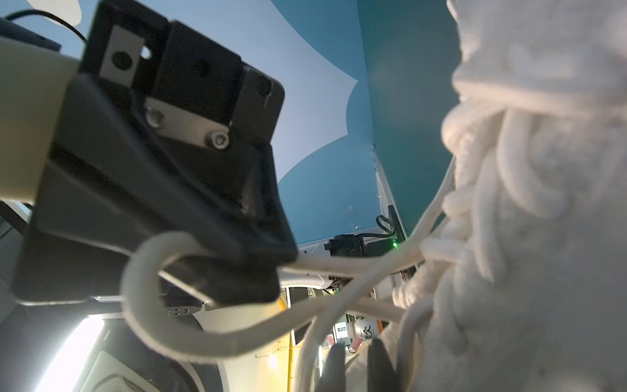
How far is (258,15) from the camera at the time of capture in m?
0.584

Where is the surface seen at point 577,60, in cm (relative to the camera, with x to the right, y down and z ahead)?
(4.1, -2.0, 4.0)

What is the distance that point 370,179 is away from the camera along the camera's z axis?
0.797m

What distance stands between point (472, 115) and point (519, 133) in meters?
0.011

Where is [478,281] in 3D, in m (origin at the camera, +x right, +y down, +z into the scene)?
(0.036, 0.017, 0.060)

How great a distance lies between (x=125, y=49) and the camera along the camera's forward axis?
0.120m

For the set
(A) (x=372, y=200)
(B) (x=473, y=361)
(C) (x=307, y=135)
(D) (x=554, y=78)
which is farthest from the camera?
(A) (x=372, y=200)

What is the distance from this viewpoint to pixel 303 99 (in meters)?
0.676

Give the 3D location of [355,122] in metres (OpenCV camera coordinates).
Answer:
(0.106, -0.168, 0.702)

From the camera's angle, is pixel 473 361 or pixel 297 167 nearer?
pixel 473 361

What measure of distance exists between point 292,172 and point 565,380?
740 mm

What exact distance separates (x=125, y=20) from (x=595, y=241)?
0.513ft

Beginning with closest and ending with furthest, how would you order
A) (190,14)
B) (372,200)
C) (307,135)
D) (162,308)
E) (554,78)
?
(554,78)
(162,308)
(190,14)
(307,135)
(372,200)

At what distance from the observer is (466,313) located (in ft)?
0.206

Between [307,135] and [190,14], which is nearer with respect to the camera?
[190,14]

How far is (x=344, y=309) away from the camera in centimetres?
9.3

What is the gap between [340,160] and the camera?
30.11 inches

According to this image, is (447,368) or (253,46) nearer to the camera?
(447,368)

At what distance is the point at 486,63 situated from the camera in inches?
2.16

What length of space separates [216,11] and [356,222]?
59.4cm

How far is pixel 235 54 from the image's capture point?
0.136 meters

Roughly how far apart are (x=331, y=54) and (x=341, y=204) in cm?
38.0

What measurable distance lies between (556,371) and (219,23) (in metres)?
0.684
